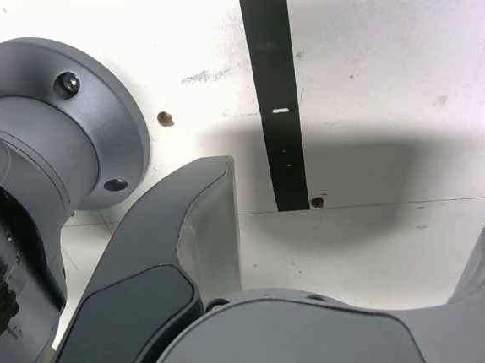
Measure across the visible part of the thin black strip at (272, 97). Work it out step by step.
Actual span ≈ 2.0 cm
Edge pixels: (257, 99), (297, 95)
Span in the image = √((297 - 257)² + (99 - 95)²) = 40 px
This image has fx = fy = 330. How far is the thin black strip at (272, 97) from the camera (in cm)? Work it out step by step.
Depth = focal length · actual span / span in the image = 330 · 2.0 / 40 = 16.5 cm
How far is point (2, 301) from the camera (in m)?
0.116
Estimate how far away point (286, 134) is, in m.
0.179
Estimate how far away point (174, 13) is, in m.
0.149
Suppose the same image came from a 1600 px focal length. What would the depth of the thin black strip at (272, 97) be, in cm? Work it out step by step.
Depth = focal length · actual span / span in the image = 1600 · 2.0 / 40 = 80.0 cm
